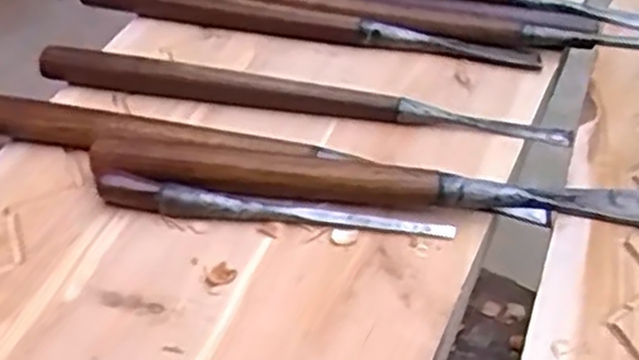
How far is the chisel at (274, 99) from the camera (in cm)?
38.2
